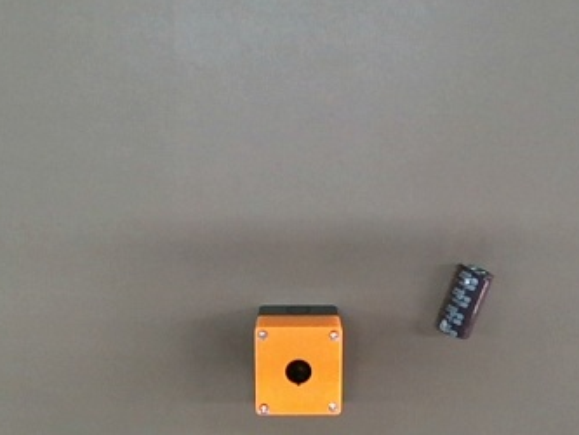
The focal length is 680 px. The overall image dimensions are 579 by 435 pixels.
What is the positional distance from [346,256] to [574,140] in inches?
8.70

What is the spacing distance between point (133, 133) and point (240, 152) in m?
0.093

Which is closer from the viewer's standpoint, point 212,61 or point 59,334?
point 212,61

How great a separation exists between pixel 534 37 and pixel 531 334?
0.861 ft

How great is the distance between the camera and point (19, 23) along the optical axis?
56.6 cm

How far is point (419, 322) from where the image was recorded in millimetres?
608

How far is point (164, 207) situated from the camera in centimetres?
59.2

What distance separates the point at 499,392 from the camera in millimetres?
619

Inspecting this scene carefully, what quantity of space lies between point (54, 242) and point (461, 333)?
14.43 inches

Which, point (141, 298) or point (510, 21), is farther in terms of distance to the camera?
point (141, 298)

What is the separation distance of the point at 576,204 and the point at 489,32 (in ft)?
0.553

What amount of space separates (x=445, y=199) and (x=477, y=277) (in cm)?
7.3

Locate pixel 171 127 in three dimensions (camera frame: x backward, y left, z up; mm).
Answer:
(-580, 101, 76)

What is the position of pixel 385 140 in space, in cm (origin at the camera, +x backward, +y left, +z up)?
(-58.0, -8.2, 6.6)

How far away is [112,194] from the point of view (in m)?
0.590

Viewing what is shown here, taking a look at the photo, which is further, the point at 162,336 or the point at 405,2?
the point at 162,336

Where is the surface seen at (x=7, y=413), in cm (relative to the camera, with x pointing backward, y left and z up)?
(-62.8, 26.5, -18.4)

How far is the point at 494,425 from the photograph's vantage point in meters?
0.624

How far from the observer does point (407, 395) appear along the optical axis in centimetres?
62.0

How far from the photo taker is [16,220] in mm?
595

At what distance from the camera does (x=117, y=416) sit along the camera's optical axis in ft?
2.056
